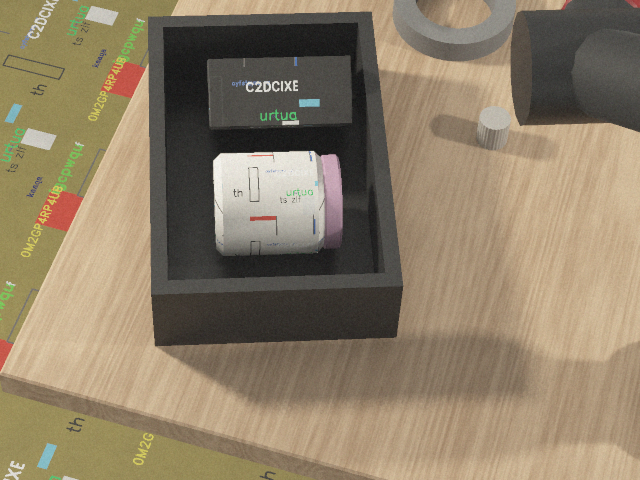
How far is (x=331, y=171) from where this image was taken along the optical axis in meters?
1.44

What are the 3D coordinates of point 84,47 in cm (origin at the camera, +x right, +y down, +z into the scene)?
(-38.9, -31.8, 288.3)

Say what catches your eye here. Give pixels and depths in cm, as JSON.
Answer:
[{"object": "cap", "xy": [493, 128], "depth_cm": 154.8}]

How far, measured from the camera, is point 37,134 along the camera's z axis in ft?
9.09

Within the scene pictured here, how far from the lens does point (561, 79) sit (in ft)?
4.32

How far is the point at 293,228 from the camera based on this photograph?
1432 millimetres

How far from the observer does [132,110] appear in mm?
1583

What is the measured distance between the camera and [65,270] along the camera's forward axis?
58.09 inches

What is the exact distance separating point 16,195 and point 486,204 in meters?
1.31

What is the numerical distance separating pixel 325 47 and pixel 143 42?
135.8cm

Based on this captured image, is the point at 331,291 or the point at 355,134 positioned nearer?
the point at 331,291

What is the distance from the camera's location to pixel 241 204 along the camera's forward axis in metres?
1.42

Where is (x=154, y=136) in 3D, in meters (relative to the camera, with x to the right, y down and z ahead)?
(-0.139, -0.087, 1.469)

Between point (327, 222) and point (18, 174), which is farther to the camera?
point (18, 174)

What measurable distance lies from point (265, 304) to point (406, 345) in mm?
130

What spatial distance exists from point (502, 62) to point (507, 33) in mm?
30

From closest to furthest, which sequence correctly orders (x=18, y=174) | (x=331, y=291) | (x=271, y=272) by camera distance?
(x=331, y=291) → (x=271, y=272) → (x=18, y=174)

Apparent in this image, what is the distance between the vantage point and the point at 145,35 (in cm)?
290.4
